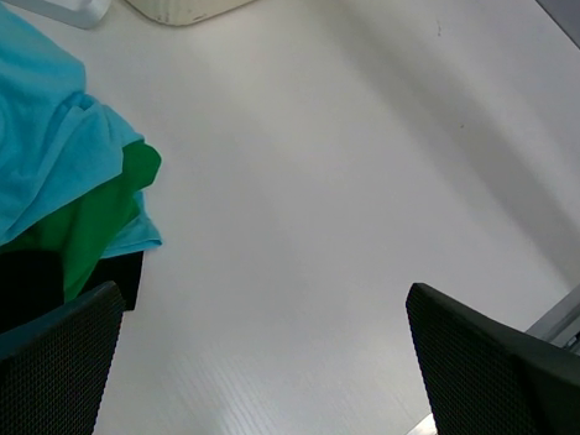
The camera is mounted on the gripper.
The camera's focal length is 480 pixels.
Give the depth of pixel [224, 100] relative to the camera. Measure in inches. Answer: ~16.8 inches
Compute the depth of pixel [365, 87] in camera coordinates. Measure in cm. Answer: ~48.0 centimetres
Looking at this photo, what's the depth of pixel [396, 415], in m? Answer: ~0.353 metres
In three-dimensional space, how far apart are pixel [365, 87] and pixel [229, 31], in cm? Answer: ~14.1 centimetres
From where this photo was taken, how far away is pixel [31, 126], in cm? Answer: ~27.1 centimetres
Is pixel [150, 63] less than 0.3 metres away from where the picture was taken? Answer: no
